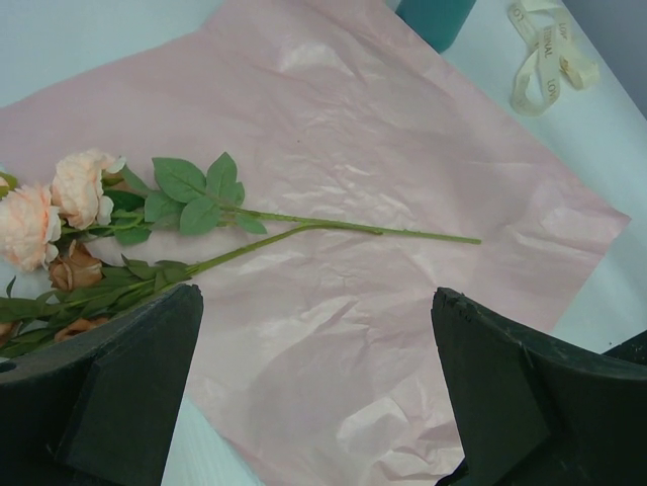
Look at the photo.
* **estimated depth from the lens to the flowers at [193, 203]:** 36.1 cm
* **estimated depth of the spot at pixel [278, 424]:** 34.3 cm
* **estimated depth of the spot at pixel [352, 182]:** 46.3 cm
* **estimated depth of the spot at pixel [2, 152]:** 37.7 cm
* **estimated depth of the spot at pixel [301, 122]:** 47.7 cm
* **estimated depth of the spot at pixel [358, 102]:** 50.8 cm
